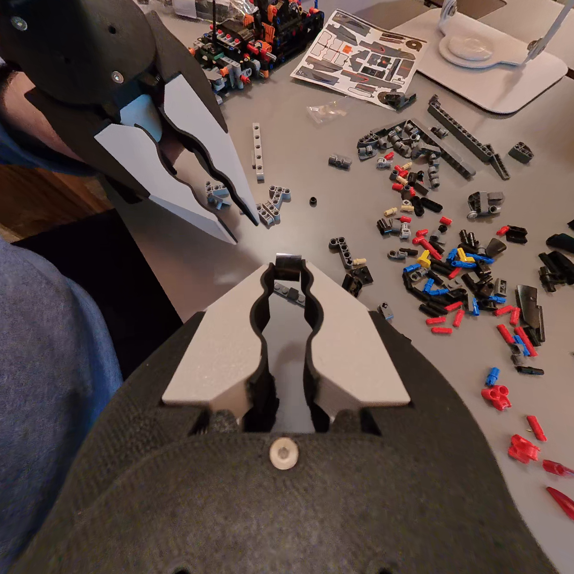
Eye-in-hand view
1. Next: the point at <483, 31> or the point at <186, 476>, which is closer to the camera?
point at <186, 476>
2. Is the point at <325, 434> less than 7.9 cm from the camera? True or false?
true
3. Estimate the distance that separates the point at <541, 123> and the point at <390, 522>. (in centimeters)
45.4
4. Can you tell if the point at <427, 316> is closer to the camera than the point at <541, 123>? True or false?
true
